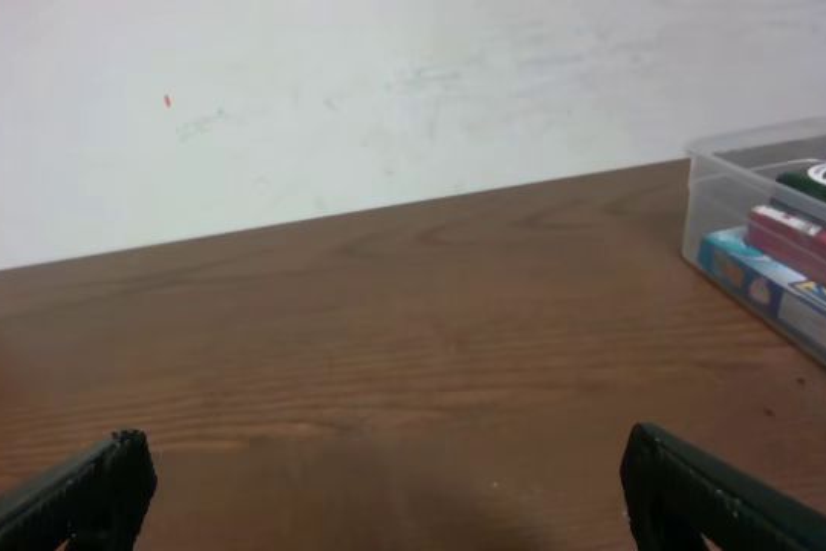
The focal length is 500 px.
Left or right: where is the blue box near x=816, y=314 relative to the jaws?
right
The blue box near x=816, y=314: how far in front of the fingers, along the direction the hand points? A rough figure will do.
8 inches
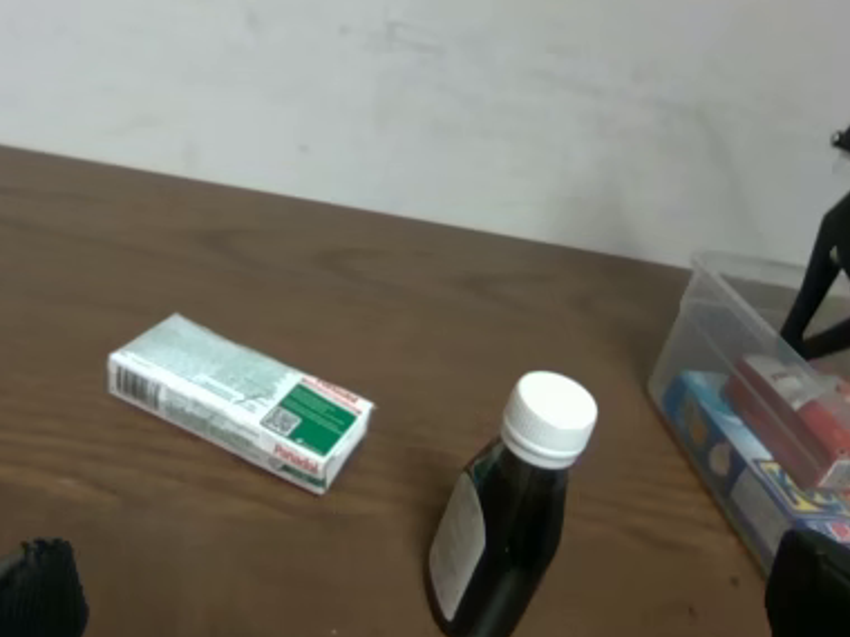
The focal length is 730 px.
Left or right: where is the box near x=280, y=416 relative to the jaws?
left
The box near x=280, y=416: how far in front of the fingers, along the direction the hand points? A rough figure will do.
8 inches
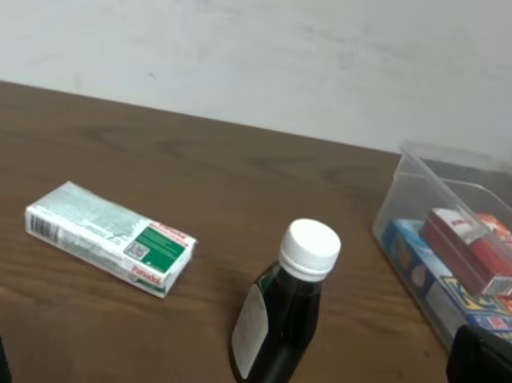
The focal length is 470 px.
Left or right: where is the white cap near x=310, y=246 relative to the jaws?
right
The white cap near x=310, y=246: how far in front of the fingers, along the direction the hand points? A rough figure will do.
5 inches
